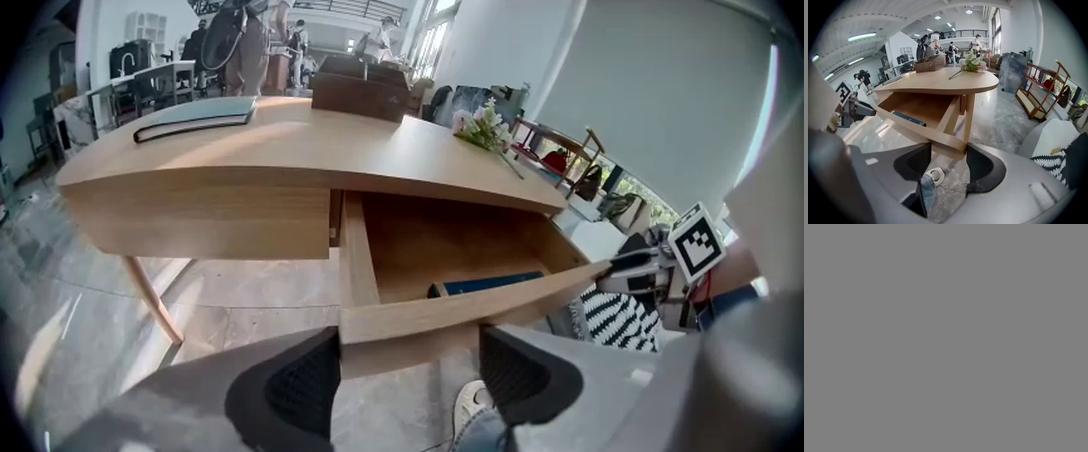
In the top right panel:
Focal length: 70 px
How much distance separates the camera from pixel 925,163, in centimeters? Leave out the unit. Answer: 7.4
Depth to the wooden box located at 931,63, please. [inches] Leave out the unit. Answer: 14.8
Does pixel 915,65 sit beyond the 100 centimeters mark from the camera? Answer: no
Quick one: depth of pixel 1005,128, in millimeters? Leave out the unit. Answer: 510
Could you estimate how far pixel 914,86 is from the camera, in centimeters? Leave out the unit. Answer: 19.7
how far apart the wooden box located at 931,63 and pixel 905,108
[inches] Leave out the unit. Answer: 13.8
